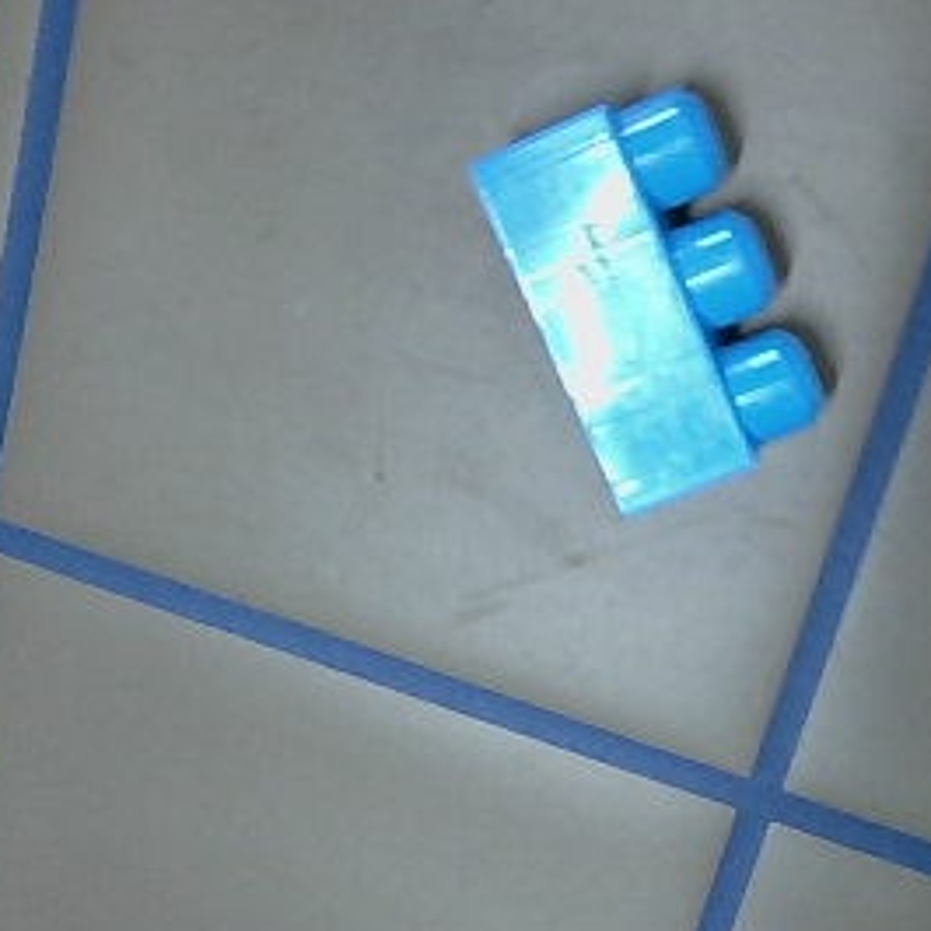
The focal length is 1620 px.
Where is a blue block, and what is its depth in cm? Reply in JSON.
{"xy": [642, 295], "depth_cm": 39.5}
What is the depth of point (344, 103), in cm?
42.2
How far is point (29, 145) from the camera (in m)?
0.433
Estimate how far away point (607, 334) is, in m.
0.398
